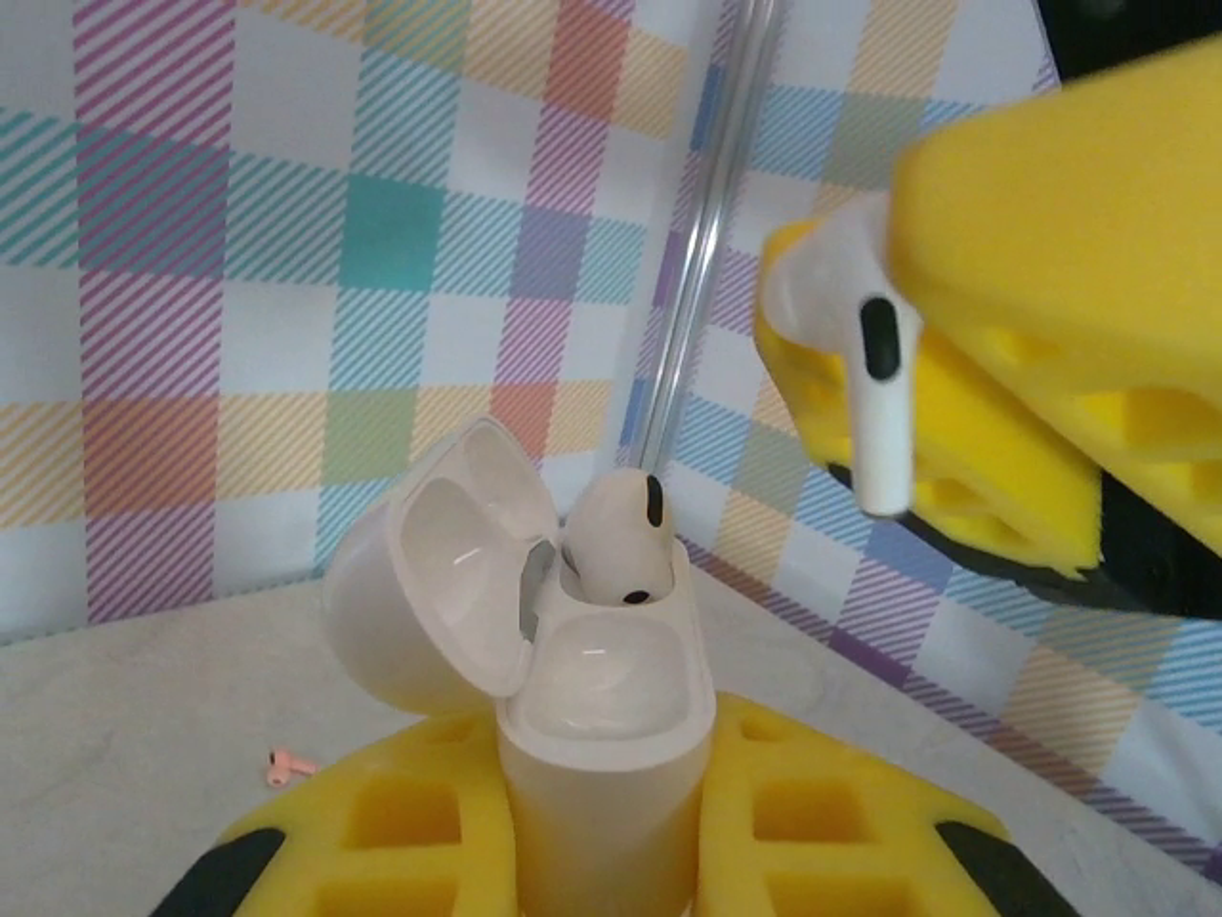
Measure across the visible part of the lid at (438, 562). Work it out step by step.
True span ≈ 2.1 cm
Edge pixels: (378, 502), (530, 653)
Span in pixels = √((530 - 378)² + (653 - 502)²) = 214 px
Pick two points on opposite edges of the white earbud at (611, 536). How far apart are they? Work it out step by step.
True span ≈ 1.4 cm
Edge pixels: (564, 536), (673, 536)
Span in pixels = 673 - 564 = 109 px
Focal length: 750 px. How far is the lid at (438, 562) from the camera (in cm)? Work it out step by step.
Distance = focal length · true span / span in pixels = 750 · 2.1 / 214 = 7.4 cm
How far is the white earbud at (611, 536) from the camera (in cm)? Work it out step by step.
Distance = focal length · true span / span in pixels = 750 · 1.4 / 109 = 9.6 cm
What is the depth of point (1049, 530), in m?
0.098
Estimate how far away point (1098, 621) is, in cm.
64.4
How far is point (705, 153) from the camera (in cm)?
84.1
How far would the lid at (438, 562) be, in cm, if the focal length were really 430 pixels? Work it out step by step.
Distance = focal length · true span / span in pixels = 430 · 2.1 / 214 = 4.2 cm
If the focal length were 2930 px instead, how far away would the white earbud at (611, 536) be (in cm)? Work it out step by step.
Distance = focal length · true span / span in pixels = 2930 · 1.4 / 109 = 37.6 cm
